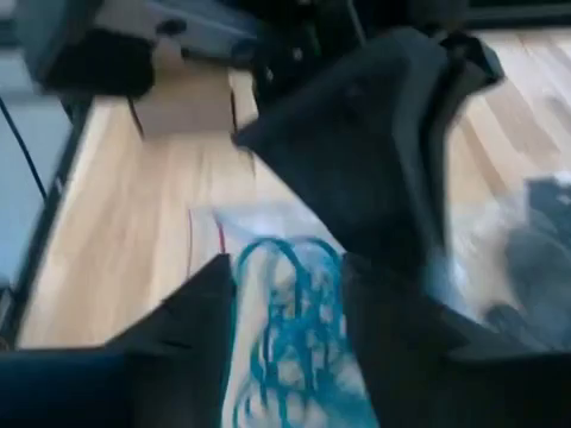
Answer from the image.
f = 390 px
The distance from the camera to the bag at column 292, row 302 is 28.9cm.
